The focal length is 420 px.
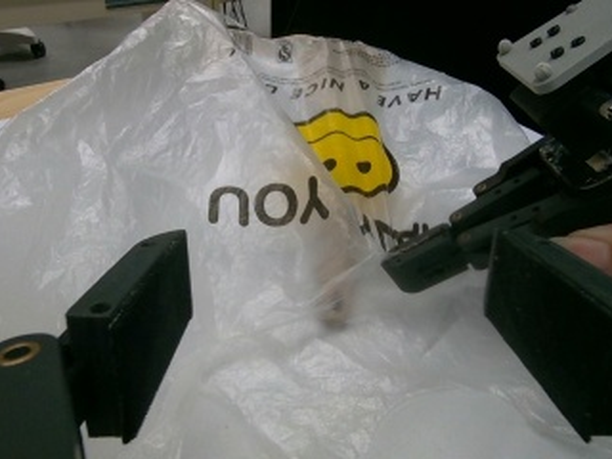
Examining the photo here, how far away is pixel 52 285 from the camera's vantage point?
0.736 ft

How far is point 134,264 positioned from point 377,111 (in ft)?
1.025

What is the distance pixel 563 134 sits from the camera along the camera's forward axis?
0.175 m

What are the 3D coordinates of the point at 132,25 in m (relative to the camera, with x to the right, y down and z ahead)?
(-0.834, -0.982, 1.953)

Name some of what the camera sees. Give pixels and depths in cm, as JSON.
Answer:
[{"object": "crumpled plastic bag", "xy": [272, 220], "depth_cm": 26.2}]

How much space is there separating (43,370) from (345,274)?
0.205 meters

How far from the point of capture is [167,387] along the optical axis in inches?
7.65

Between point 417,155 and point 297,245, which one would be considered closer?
point 297,245

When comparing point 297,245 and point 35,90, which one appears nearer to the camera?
point 297,245

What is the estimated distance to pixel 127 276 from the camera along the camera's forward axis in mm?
77

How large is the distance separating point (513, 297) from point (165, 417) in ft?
0.523

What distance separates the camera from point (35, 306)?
0.705ft

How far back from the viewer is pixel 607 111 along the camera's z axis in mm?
162

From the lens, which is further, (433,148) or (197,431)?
(433,148)

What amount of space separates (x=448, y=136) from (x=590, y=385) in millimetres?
315

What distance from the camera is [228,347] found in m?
0.214

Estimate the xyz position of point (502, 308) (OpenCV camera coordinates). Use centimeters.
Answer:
(4.5, 1.8, 9.6)

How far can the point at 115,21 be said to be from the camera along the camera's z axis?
197.1 centimetres
